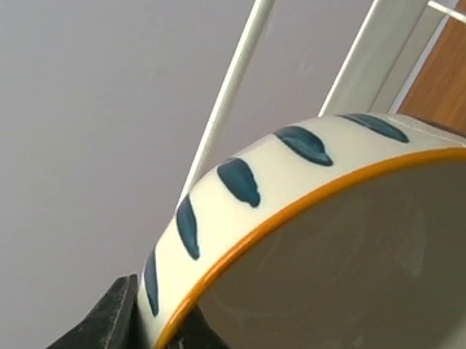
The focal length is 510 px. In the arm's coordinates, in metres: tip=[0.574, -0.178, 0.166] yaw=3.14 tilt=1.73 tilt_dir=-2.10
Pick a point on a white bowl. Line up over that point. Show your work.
White bowl: at (373, 256)
Spot straight below the gripper: (247, 318)
Offset right in the image: about 0.028 m
Offset up in the image: about 0.007 m
Image right, in the arm's axes = (cos(yaw), sin(yaw)) = (cos(3.14), sin(3.14)) = (-1.000, 0.002)
Image up, in the arm's axes = (-sin(yaw), cos(yaw)) = (-0.002, -1.000)
Move = offset right * image right + offset up * image up = 0.028 * (-1.000, 0.002) + 0.007 * (-0.002, -1.000) = (-0.028, -0.007) m
New position = tip + move = (0.574, -0.178) + (-0.028, -0.007) = (0.546, -0.185) m
Distance to move = sqrt((-0.028)^2 + (-0.007)^2) = 0.029 m
Already lined up (within 0.02 m)? 0.029 >= 0.02, so no
